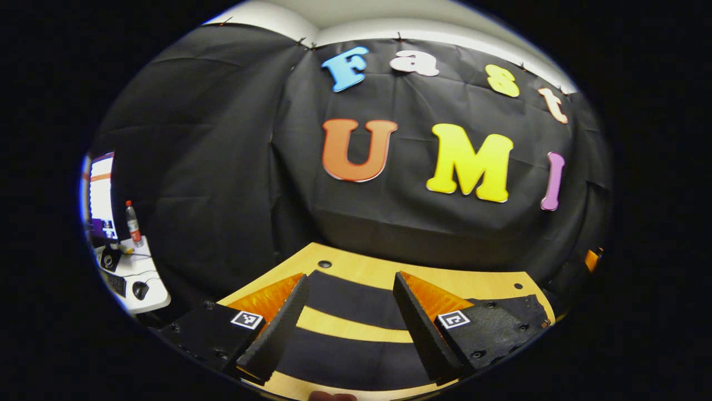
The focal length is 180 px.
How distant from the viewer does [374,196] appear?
685mm

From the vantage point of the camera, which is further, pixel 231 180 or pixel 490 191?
pixel 231 180

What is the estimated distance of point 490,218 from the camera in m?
0.56

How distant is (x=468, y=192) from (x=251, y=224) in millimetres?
977

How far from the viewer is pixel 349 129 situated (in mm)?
694

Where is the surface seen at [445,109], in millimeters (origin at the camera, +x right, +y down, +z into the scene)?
(365, -435, 550)

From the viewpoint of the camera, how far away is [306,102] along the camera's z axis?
2.345 ft

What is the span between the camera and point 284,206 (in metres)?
0.84

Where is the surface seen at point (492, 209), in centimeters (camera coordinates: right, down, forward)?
(55.1, 2.1, 55.8)

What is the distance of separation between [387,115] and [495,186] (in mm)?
550

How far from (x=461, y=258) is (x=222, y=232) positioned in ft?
3.60

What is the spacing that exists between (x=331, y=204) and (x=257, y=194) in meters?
0.38

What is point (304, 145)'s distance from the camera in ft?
2.47

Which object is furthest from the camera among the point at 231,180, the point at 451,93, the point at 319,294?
the point at 231,180

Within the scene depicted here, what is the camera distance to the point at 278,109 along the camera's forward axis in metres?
0.74

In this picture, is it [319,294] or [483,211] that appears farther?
[483,211]

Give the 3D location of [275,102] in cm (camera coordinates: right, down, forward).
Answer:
(-42.0, -60.9, 72.1)

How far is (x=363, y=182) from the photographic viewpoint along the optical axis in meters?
0.70

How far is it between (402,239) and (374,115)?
0.59m

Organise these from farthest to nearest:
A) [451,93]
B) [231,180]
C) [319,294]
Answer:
[231,180]
[451,93]
[319,294]

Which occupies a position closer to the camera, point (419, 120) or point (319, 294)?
point (319, 294)

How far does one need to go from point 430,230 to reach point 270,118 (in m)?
0.95

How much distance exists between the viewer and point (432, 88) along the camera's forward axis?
1.787 ft
